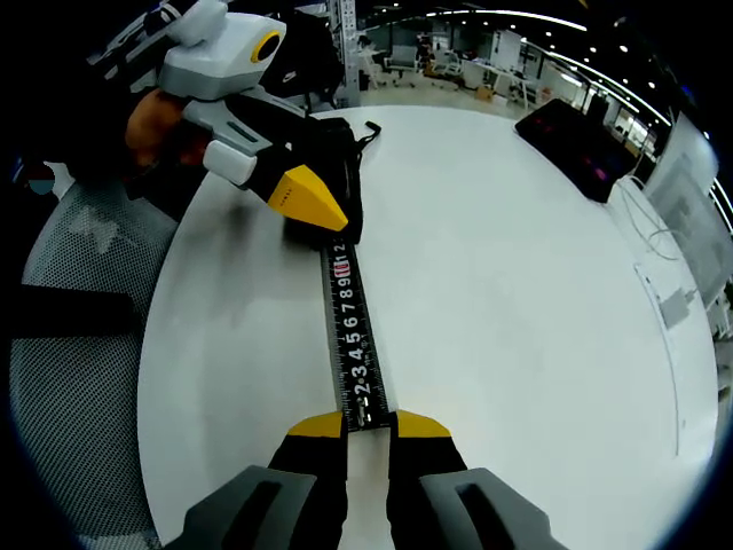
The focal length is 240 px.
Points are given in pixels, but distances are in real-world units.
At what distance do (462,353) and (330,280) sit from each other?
0.313 feet

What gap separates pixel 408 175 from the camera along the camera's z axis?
0.771ft

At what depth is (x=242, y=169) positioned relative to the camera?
4.45 inches

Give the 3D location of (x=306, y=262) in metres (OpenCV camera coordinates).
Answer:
(-0.049, -0.023, 0.183)

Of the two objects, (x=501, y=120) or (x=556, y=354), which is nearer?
(x=556, y=354)

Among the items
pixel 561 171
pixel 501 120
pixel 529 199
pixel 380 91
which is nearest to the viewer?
pixel 529 199

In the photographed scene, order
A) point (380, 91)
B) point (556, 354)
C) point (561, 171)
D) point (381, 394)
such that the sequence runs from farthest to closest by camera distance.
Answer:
1. point (380, 91)
2. point (561, 171)
3. point (556, 354)
4. point (381, 394)

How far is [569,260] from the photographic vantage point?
0.17 m

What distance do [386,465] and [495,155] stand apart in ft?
1.20

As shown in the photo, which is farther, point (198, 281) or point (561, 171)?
point (561, 171)

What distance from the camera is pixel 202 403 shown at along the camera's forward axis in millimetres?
128

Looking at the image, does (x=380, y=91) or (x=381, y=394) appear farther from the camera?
(x=380, y=91)

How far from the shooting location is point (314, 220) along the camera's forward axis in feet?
0.46

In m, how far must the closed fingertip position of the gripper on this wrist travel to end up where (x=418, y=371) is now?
0.03

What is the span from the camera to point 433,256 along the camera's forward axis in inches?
7.11

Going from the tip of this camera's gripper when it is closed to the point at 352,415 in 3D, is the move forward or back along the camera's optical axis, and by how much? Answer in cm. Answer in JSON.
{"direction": "back", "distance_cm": 2.1}

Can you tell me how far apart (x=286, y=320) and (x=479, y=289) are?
5.44 inches

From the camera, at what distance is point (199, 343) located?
0.15 meters

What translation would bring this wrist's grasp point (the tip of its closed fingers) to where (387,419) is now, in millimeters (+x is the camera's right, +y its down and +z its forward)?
(5, -2, -22)

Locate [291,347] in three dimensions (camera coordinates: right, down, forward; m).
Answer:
(-0.050, 0.036, 0.149)

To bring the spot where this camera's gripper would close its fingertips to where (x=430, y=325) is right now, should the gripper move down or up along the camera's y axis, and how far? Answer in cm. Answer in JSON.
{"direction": "up", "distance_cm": 4.0}

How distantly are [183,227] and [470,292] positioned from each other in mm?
320

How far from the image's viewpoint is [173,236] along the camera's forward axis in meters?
0.23

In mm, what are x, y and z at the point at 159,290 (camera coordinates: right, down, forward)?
(-216, -2, 182)

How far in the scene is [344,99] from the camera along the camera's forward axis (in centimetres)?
83.4

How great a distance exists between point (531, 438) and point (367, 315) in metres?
0.13
